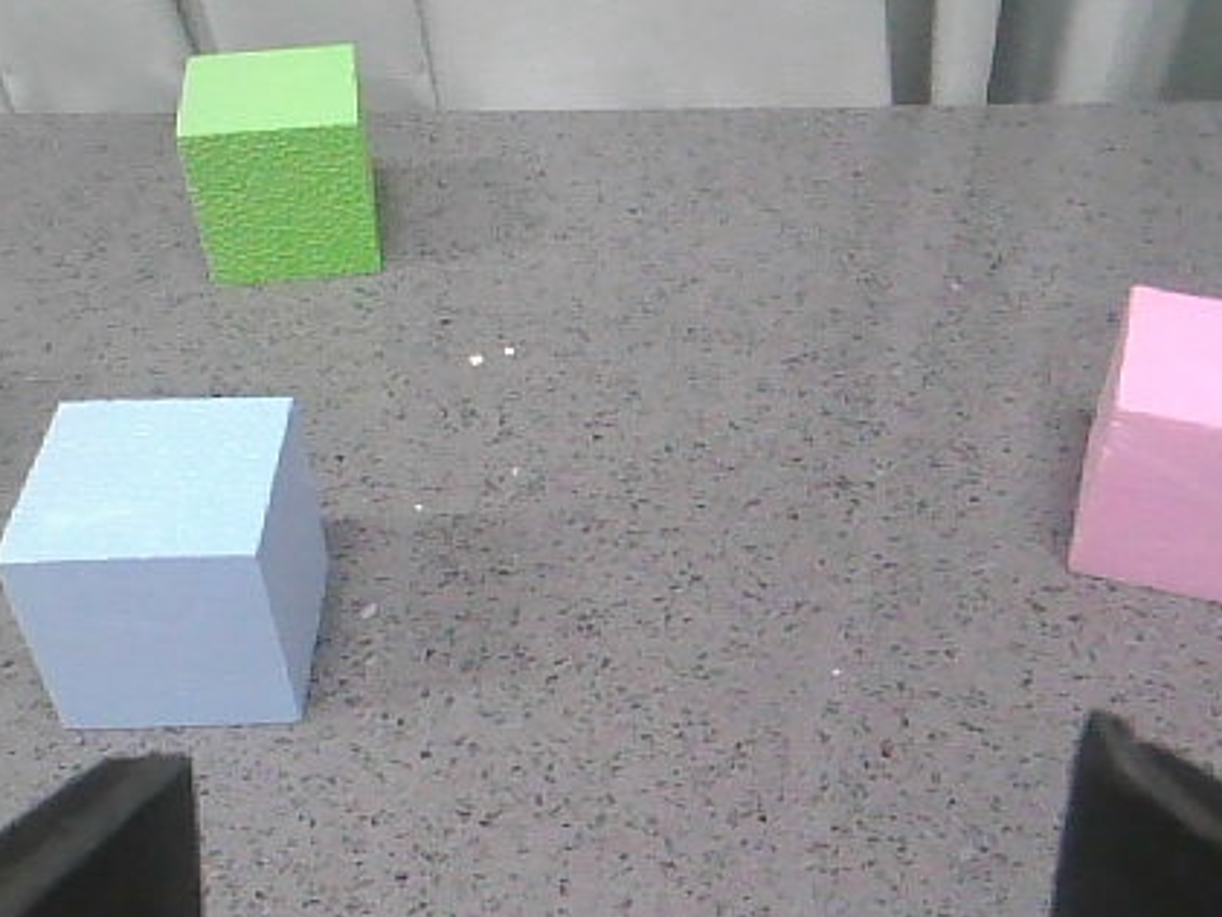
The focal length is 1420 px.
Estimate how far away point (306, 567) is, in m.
0.381
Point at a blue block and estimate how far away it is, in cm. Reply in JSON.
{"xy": [163, 552], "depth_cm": 32.9}
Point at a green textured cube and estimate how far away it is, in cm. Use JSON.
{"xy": [274, 137], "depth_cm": 48.6}
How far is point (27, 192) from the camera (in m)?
0.575
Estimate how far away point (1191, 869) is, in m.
0.088
